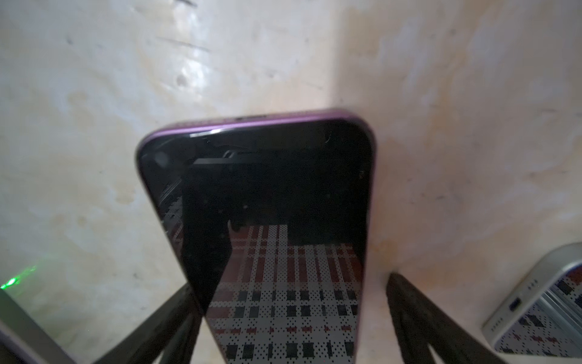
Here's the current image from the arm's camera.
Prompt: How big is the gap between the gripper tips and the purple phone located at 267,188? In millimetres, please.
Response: 57 mm.

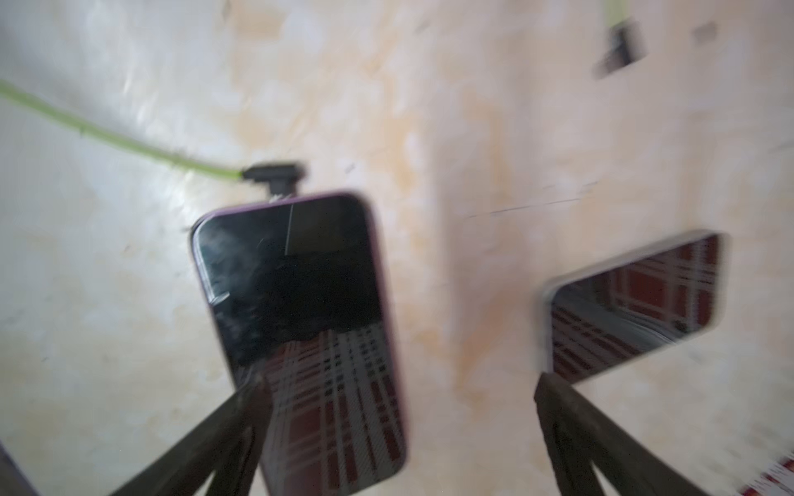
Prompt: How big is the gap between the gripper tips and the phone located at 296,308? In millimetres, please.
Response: 64 mm.

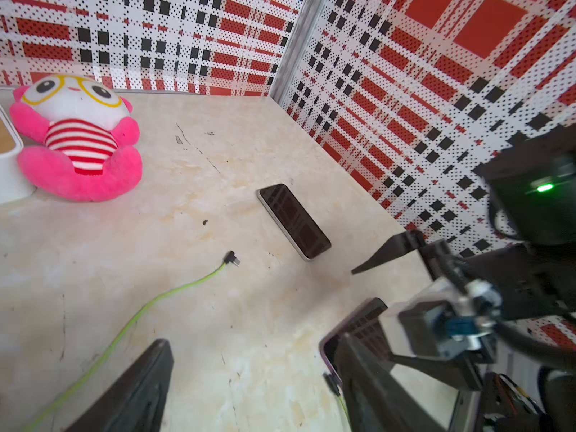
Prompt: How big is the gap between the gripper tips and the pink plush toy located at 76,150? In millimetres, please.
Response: 287 mm.

